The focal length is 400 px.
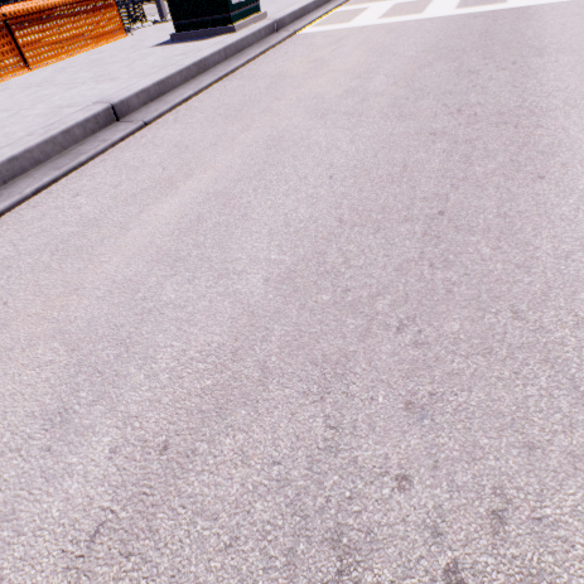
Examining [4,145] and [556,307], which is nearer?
[556,307]

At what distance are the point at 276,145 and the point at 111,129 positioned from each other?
2.30m

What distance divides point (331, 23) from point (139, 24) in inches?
280

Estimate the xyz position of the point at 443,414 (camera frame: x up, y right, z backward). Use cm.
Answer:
(-45, 55, -145)

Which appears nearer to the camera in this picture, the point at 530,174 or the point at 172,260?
the point at 172,260

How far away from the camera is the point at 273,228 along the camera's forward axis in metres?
2.64

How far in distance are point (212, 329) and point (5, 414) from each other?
98 cm

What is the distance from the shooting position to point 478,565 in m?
1.08

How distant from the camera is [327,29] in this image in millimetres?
8210

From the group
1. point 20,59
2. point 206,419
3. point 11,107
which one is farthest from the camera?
point 20,59

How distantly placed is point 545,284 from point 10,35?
10121mm

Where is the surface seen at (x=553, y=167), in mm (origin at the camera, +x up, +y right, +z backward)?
(804, 1701, -2731)

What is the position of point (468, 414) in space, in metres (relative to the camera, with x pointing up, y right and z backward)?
(-0.44, 0.63, -1.44)

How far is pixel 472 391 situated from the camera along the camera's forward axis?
4.95ft

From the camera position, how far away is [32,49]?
8326 millimetres

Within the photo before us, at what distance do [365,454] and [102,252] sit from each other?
7.25ft

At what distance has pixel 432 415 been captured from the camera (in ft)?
4.77

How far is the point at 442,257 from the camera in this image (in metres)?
2.16

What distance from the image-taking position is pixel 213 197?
314cm

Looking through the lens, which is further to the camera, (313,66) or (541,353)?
(313,66)

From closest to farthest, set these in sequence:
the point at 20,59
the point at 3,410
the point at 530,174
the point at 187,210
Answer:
1. the point at 3,410
2. the point at 530,174
3. the point at 187,210
4. the point at 20,59

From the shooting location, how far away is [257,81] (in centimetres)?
582

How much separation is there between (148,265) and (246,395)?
1279mm
